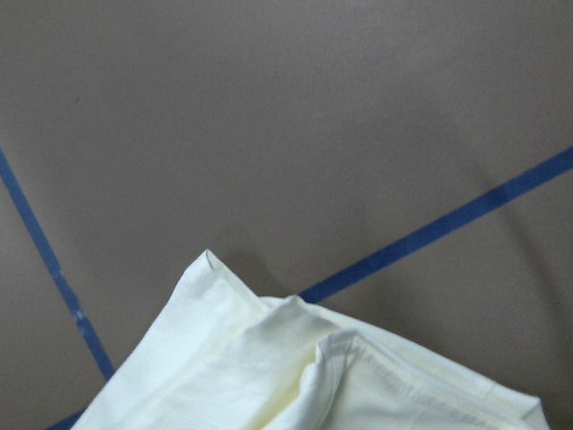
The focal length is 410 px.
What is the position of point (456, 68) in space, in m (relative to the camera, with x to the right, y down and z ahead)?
(0.089, -0.077, 0.219)

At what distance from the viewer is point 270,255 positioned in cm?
24.1

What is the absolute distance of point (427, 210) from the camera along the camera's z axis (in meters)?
0.222

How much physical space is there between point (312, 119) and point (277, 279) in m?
0.094

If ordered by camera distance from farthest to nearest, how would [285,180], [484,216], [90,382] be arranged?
[90,382]
[285,180]
[484,216]

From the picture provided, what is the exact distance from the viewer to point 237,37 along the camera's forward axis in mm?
246

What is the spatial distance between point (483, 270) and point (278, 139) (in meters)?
0.132

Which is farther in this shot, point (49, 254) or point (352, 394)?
point (49, 254)

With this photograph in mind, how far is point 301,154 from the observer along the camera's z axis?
238 mm

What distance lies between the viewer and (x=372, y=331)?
221mm

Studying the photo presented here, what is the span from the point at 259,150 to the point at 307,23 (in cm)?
7.7

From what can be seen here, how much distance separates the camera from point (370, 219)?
22.9cm

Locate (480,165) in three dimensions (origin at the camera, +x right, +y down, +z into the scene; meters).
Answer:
(0.101, -0.025, 0.216)

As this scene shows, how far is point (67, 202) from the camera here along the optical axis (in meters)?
0.272

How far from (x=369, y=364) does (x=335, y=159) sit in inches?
4.43

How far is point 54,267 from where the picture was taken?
0.275 metres

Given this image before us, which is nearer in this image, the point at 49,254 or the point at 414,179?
the point at 414,179

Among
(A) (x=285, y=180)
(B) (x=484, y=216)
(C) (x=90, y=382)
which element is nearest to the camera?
(B) (x=484, y=216)

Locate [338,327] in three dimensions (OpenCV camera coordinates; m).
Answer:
(0.028, 0.061, 0.223)

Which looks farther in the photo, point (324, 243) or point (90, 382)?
point (90, 382)

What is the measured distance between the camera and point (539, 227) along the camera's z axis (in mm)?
210

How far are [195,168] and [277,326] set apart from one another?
106 mm

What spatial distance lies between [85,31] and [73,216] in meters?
0.121
